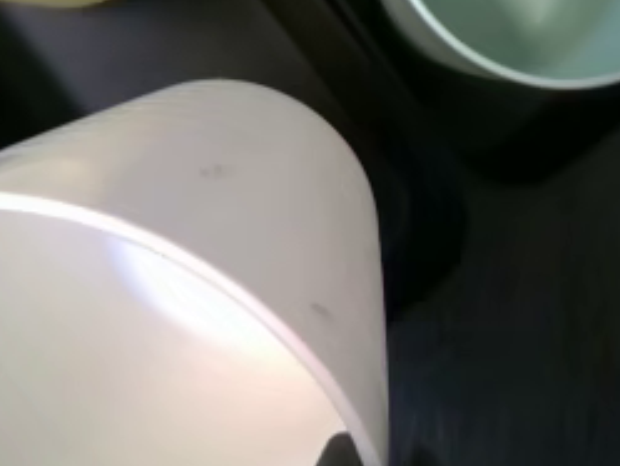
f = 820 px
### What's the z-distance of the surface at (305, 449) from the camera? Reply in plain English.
It's 0.134 m away.

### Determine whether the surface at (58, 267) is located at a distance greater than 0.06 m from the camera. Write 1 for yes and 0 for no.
1

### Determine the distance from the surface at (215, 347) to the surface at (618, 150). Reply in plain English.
Looks like 0.150 m.

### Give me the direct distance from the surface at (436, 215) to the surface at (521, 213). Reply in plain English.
They're about 0.026 m apart.

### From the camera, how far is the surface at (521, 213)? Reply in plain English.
Looks like 0.243 m.

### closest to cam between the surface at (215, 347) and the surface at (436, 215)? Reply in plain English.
The surface at (215, 347), it seems.

